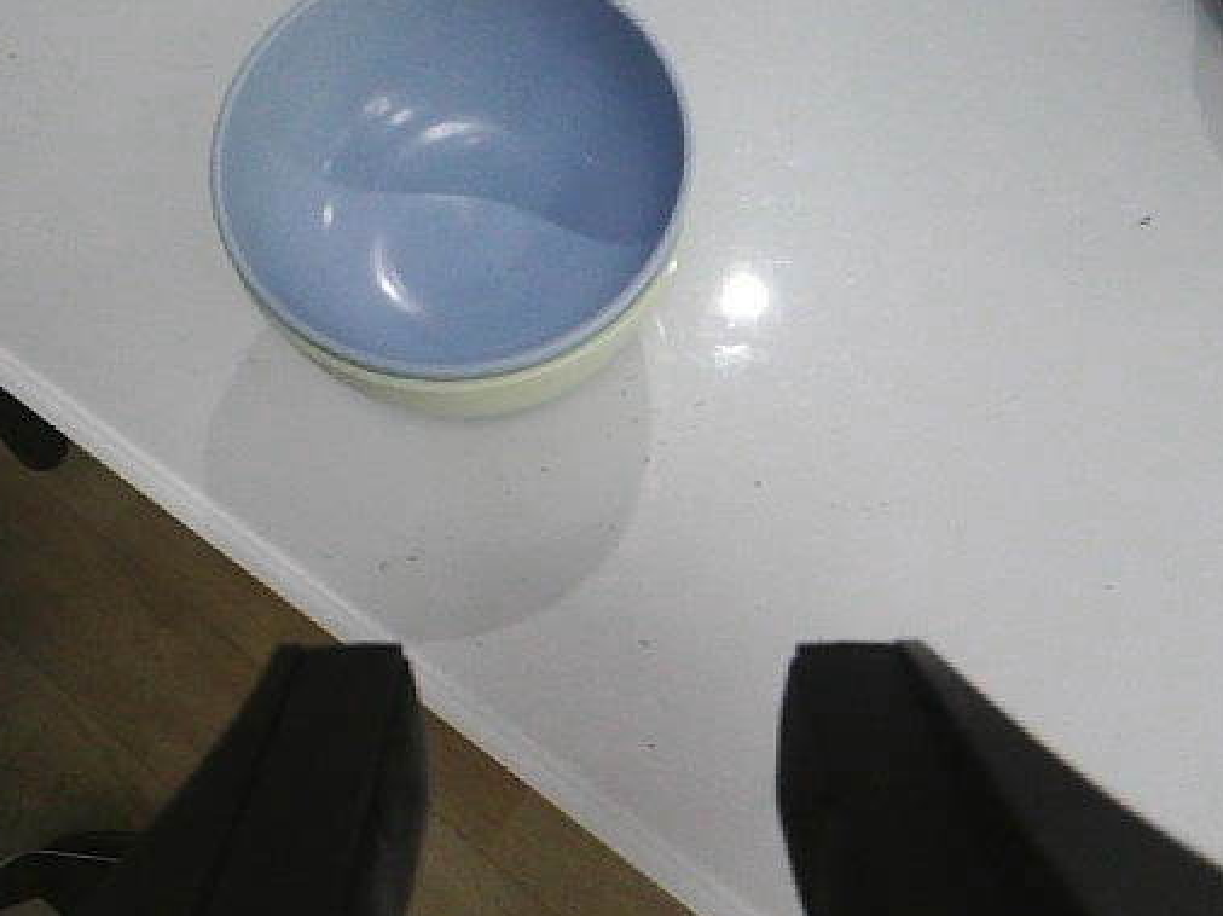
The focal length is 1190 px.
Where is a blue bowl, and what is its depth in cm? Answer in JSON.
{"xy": [453, 134], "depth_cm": 39.4}
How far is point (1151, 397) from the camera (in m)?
0.380
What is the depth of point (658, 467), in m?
0.371
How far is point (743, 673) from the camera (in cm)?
34.2
